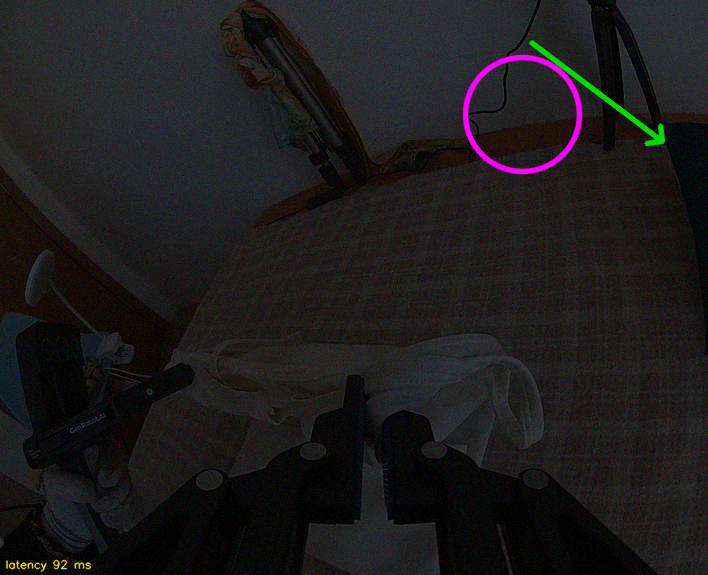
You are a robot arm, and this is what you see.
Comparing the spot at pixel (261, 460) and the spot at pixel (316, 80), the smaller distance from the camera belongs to the spot at pixel (261, 460).
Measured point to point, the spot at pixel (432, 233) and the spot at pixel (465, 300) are 9.7cm apart.
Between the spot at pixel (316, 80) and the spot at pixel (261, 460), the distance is 45.1cm.
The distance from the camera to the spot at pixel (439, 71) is 35.4cm.
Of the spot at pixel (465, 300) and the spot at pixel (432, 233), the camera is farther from the spot at pixel (432, 233).
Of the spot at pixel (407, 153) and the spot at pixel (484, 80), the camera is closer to the spot at pixel (484, 80).
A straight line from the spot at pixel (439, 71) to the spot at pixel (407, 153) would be 13.2cm long.
